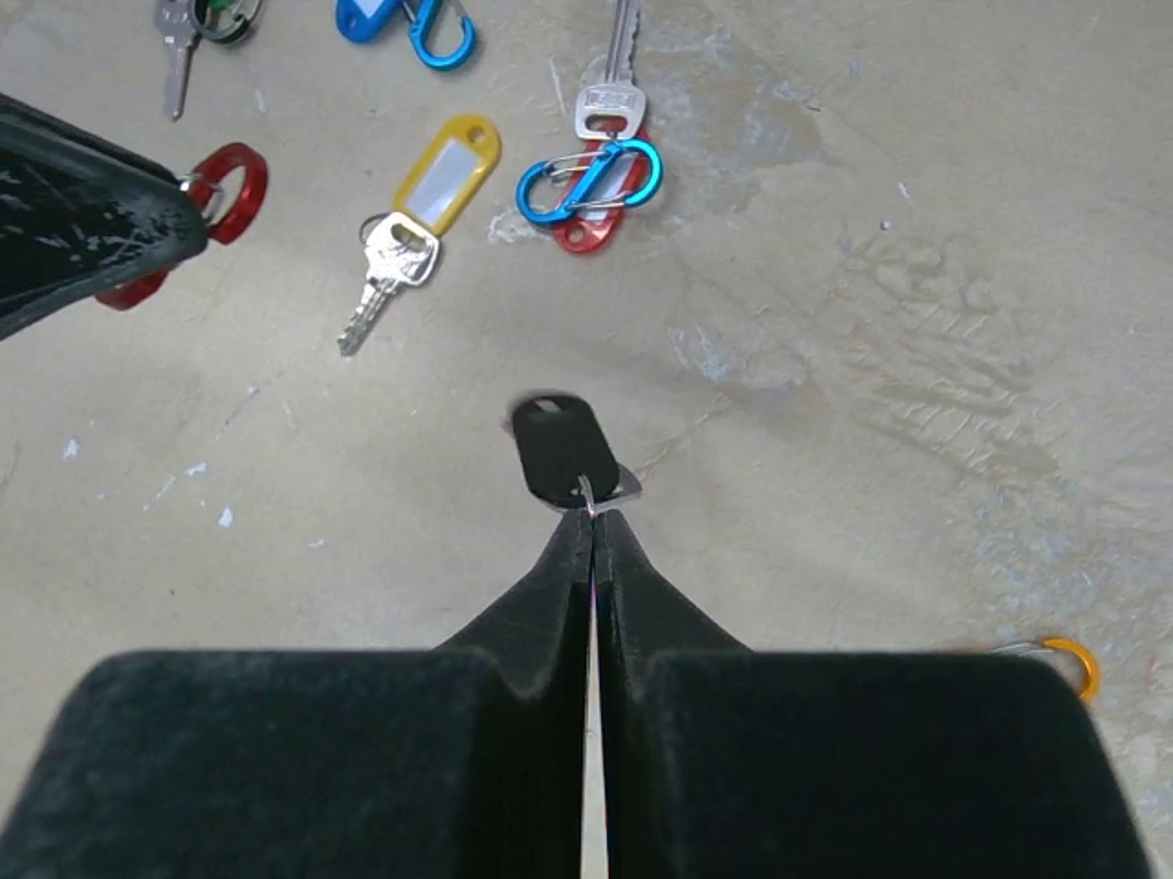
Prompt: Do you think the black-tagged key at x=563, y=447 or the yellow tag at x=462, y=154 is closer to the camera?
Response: The black-tagged key.

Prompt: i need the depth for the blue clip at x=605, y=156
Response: Approximately 24.1 centimeters.

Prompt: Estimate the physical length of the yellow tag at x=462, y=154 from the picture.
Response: It's 4.2 centimeters long.

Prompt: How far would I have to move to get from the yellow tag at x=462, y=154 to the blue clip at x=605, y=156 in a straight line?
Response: Around 5.2 centimeters, point to point.

